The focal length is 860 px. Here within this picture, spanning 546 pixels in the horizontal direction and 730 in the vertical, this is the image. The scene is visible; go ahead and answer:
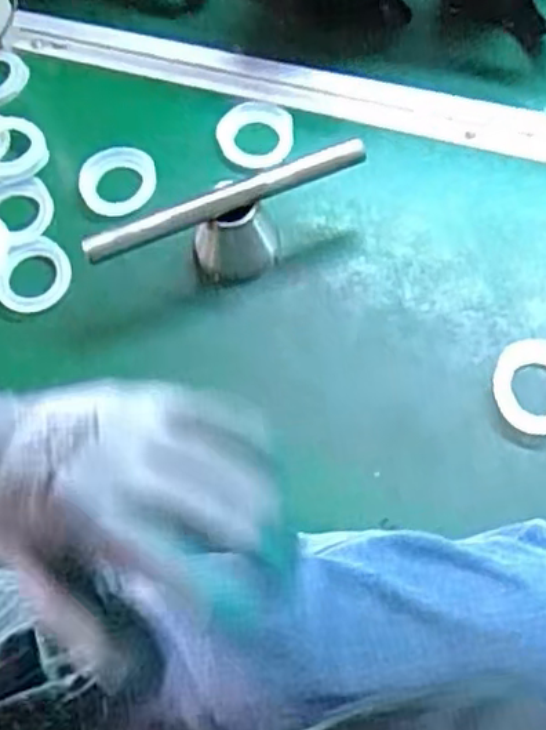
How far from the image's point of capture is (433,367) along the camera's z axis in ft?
1.91

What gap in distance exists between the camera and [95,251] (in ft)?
1.86

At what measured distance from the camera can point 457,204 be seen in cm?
64.4

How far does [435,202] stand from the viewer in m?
0.64

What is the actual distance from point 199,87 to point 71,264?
0.643ft

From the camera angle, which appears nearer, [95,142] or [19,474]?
[19,474]

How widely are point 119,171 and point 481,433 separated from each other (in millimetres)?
337

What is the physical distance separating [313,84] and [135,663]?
47.6 cm

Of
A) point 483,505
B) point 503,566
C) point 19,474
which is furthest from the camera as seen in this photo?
point 483,505

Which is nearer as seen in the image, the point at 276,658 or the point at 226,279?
the point at 276,658

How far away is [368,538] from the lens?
17.45 inches

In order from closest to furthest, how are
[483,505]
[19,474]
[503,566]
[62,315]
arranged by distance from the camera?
[19,474] < [503,566] < [483,505] < [62,315]

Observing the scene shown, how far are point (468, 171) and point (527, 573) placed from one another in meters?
0.36

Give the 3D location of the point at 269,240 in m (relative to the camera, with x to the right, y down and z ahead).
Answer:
(-0.003, -0.088, 0.610)

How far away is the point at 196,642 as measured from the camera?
39.3 centimetres

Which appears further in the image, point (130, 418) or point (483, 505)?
point (483, 505)

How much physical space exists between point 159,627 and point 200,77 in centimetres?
47.8

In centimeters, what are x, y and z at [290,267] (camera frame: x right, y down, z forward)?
(1.2, -7.1, 62.6)

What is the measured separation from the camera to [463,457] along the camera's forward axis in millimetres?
550

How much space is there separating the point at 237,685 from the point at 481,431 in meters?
0.24

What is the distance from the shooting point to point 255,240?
0.60 meters

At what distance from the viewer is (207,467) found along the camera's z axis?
1.244 feet

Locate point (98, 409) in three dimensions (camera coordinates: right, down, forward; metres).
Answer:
(-0.079, 0.020, 0.393)
